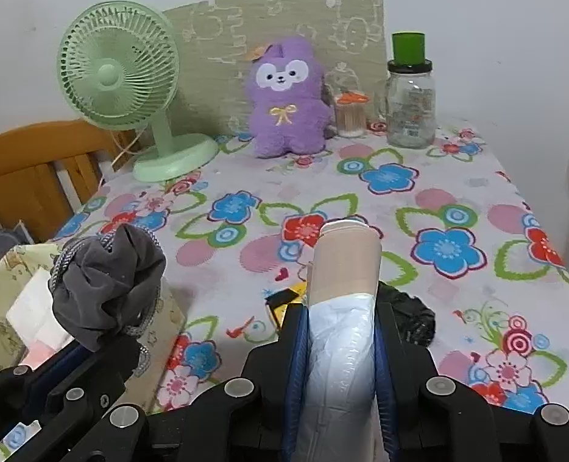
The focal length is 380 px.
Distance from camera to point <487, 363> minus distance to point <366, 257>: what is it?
around 129 millimeters

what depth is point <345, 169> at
around 553 millimeters

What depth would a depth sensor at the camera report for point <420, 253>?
around 374 millimeters

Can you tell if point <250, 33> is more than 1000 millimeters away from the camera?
nope

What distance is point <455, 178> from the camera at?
around 482 millimeters

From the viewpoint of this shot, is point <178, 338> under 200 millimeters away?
nope

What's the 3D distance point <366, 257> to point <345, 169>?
around 446 millimeters

